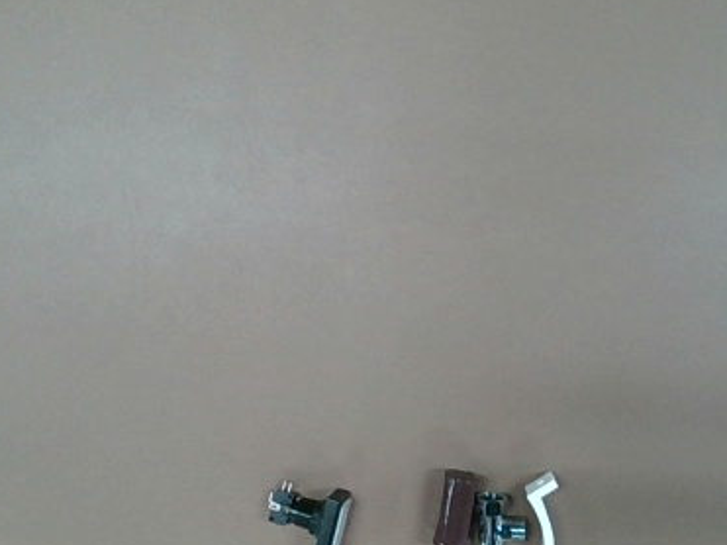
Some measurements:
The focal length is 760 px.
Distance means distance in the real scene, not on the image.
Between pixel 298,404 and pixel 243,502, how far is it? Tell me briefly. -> About 9.7 centimetres.
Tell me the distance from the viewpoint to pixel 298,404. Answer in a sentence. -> The camera is 62.3 centimetres from pixel 298,404.
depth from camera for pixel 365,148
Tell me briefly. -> Roughly 61.9 centimetres from the viewpoint.
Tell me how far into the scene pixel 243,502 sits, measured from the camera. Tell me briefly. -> About 62.6 centimetres.
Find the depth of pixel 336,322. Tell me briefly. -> About 62.1 centimetres from the camera.
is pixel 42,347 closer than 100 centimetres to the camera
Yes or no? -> Yes.
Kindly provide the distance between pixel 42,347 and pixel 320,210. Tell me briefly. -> Around 26.3 centimetres.
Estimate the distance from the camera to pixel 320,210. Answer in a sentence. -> Its depth is about 62.1 centimetres.
